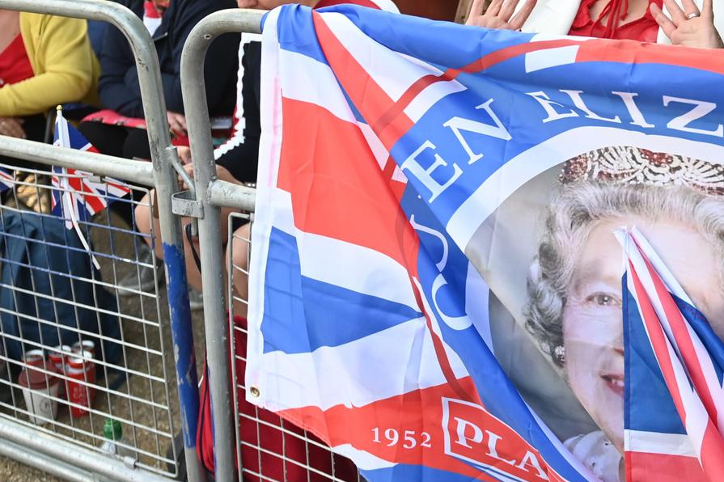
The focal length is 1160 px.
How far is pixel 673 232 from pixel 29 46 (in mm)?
3369

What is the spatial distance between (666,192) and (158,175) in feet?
4.31

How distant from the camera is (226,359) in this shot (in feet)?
9.66

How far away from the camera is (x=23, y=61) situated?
4.82m

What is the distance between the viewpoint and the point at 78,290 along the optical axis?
3879 mm

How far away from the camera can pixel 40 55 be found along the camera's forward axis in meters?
4.78

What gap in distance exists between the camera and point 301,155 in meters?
2.54

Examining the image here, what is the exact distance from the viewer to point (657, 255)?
6.99ft

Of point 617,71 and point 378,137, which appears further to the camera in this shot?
point 378,137

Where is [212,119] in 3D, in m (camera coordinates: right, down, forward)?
(-0.56, -0.46, 4.42)

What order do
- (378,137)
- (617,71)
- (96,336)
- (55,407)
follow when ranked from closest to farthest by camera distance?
1. (617,71)
2. (378,137)
3. (96,336)
4. (55,407)

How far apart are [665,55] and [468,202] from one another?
20.4 inches

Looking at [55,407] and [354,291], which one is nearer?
[354,291]

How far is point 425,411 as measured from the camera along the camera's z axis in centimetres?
251

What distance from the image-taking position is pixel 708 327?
6.85 feet

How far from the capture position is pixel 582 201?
220 cm

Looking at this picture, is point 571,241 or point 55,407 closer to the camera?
point 571,241

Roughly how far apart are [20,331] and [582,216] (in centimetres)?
213

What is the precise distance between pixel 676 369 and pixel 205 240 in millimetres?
1240

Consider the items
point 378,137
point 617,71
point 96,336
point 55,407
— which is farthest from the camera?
point 55,407

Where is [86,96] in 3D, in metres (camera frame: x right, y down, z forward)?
(-1.11, -0.60, 4.86)

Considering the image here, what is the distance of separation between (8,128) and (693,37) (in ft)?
9.94

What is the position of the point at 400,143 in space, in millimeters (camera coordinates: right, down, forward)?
(78, -199, 2367)
